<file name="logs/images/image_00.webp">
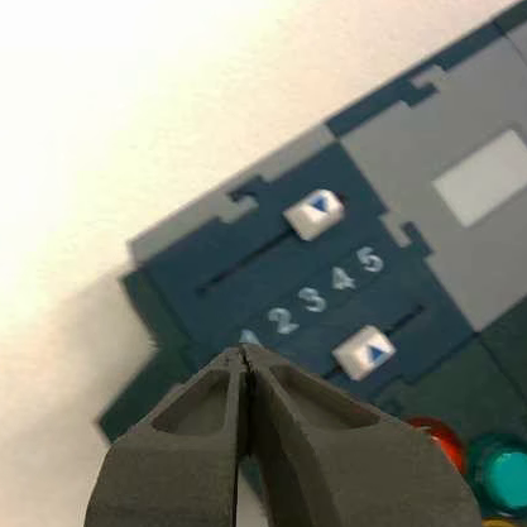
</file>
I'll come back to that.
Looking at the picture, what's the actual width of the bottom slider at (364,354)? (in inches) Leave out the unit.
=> 0.8
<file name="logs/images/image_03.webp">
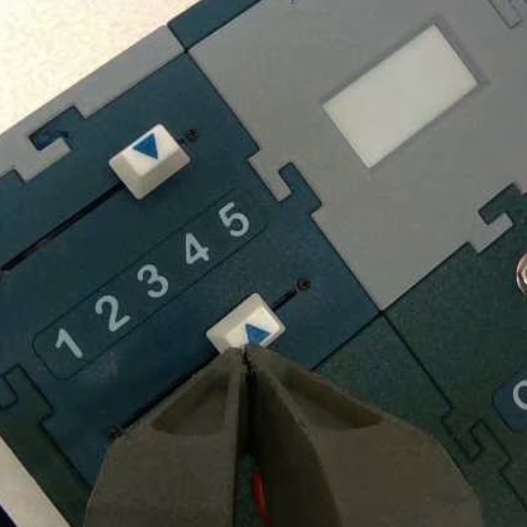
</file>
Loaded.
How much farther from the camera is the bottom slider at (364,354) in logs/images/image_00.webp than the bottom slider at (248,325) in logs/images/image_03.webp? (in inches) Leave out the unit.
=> 1.9
